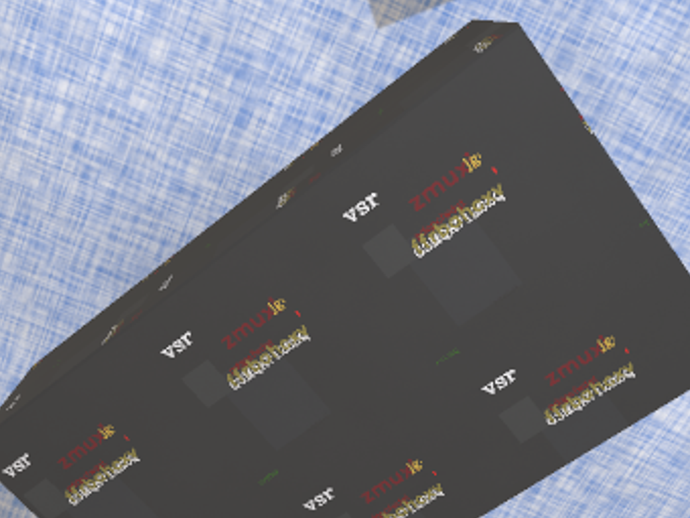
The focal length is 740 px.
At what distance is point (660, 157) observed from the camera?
22.0 centimetres

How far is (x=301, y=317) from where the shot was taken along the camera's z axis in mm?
178

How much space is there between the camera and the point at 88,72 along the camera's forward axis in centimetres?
20.6

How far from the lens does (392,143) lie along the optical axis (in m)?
0.165

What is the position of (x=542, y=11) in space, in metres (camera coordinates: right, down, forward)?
(0.054, -0.068, 0.206)

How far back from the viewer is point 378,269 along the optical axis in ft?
0.574

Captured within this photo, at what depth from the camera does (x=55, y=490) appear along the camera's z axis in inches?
7.55

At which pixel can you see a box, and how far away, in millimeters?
[360,354], 182 millimeters

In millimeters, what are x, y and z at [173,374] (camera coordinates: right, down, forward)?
(-43, 29, 182)

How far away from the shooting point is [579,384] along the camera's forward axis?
18.7cm

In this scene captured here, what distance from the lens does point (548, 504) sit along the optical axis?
0.258 meters
